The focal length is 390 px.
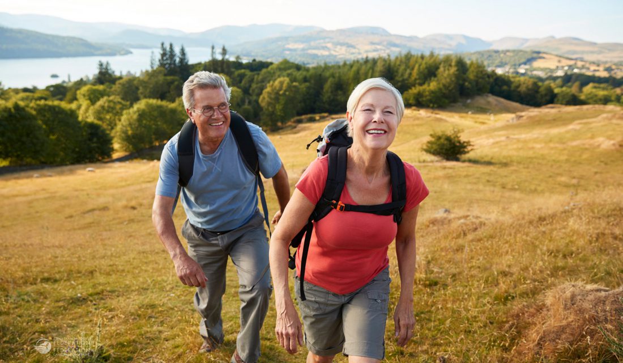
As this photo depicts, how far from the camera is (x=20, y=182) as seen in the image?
37.7 meters

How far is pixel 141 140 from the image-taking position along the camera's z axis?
207 ft

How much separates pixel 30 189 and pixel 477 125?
59775 mm

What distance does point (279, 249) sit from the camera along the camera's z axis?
9.30 ft

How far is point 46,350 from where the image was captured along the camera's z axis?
171 inches

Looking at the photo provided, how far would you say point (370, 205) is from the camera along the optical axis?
107 inches

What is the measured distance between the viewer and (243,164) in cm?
427

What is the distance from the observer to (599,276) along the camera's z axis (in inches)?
218

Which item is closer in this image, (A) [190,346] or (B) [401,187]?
(B) [401,187]

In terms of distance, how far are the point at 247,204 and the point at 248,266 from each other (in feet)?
2.29

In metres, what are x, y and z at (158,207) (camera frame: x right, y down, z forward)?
(-1.51, 0.25, 3.84)

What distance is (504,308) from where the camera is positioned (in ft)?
16.5

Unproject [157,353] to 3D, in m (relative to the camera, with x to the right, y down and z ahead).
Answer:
(-1.81, 2.01, 4.57)

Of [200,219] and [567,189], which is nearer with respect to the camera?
[200,219]

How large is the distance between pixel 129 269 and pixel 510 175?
2430cm

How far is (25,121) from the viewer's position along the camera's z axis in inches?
1921

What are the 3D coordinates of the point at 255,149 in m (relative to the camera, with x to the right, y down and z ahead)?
(-0.62, -0.35, 4.29)

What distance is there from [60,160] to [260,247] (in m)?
60.0

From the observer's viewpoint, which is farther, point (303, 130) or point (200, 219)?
point (303, 130)

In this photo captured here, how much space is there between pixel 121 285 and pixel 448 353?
20.0 ft

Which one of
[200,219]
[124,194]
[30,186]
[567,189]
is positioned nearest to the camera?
[200,219]

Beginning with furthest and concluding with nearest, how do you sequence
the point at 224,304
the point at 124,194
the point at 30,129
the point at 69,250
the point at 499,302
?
the point at 30,129 → the point at 124,194 → the point at 69,250 → the point at 224,304 → the point at 499,302

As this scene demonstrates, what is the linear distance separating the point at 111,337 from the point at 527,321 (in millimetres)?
4987
